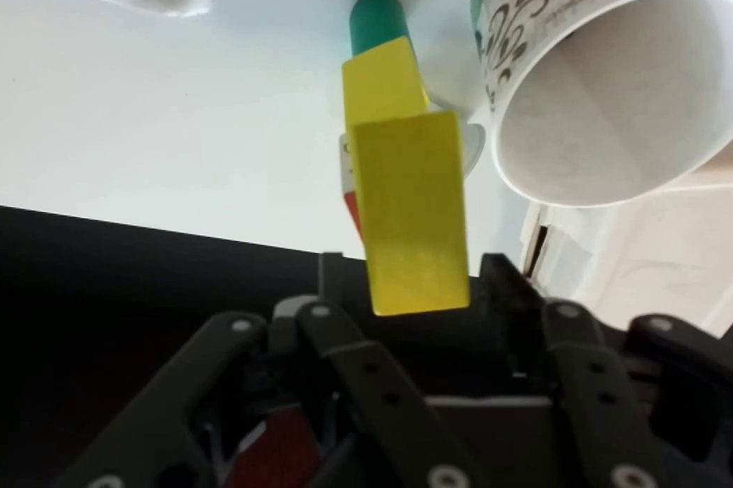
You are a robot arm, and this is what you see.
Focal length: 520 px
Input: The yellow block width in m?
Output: 0.029 m.
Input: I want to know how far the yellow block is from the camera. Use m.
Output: 0.145 m.
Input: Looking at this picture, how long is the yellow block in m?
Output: 0.058 m.
